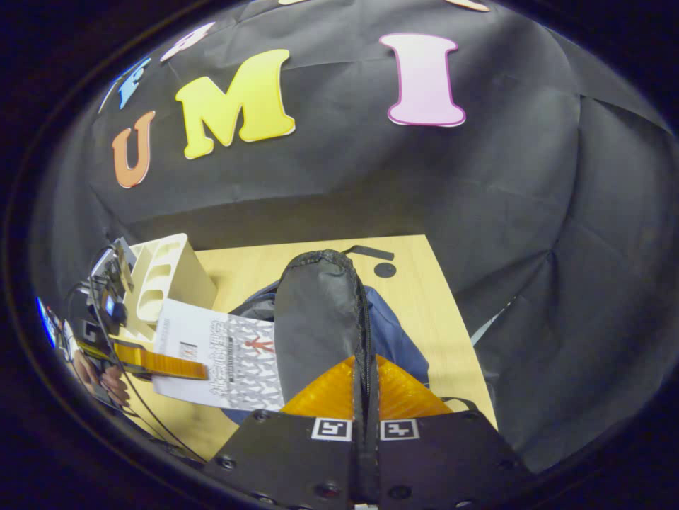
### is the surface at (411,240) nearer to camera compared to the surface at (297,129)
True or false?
False

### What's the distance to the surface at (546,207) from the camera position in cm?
46.1

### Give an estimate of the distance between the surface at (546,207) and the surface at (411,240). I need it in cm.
44.7

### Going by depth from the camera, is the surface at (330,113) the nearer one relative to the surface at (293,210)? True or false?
True

